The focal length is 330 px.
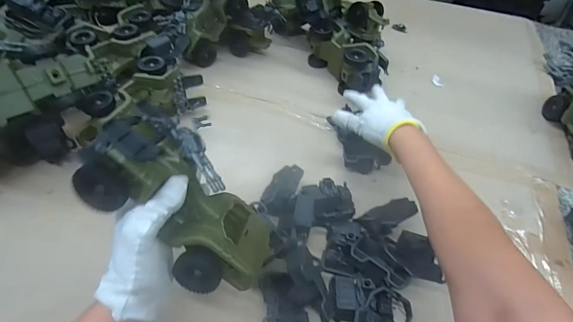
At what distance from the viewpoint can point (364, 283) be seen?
0.362 m

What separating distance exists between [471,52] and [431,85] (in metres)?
0.175

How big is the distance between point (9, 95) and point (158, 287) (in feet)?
1.069

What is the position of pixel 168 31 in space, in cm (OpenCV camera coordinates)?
(-22.8, -25.0, 64.8)

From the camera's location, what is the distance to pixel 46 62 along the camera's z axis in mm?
449

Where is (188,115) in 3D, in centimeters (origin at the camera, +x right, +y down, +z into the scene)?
(-16.8, -7.8, 57.6)

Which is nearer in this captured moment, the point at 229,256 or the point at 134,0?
the point at 229,256

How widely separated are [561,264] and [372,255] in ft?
0.858

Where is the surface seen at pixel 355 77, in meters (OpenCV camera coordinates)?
(0.125, -0.150, 0.603)

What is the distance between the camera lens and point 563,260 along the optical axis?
0.427 metres

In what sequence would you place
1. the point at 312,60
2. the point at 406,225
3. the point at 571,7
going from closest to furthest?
the point at 406,225 < the point at 312,60 < the point at 571,7

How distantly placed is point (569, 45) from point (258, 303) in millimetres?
957

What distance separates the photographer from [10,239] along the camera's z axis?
41.1 cm

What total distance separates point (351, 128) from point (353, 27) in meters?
0.317

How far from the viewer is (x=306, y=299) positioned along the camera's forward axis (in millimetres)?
338

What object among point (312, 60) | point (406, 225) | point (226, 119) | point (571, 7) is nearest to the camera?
point (406, 225)

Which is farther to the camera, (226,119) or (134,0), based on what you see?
(134,0)

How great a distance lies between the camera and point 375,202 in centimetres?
46.7

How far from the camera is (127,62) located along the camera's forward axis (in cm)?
61.5

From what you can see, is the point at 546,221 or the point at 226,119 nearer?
the point at 546,221

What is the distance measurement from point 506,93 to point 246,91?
1.684 feet

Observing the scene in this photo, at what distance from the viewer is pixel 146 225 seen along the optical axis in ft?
0.890

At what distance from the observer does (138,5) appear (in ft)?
2.284
